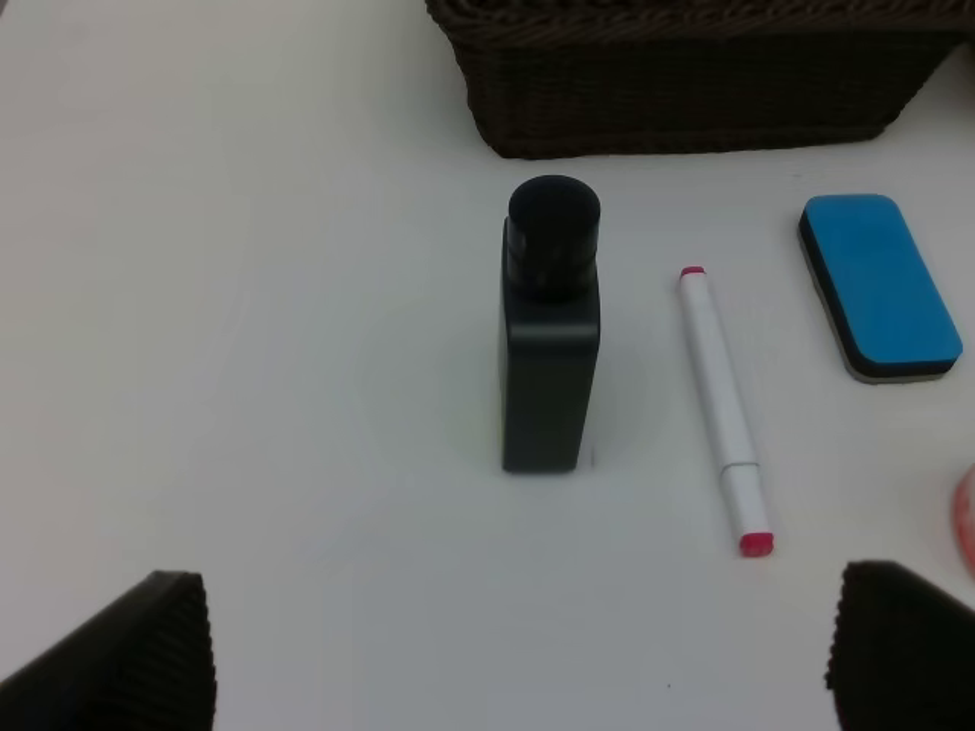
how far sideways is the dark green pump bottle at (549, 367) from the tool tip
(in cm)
Probably 1.7 cm to the right.
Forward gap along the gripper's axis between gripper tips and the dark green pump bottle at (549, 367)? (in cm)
About 21.1 cm along the axis.
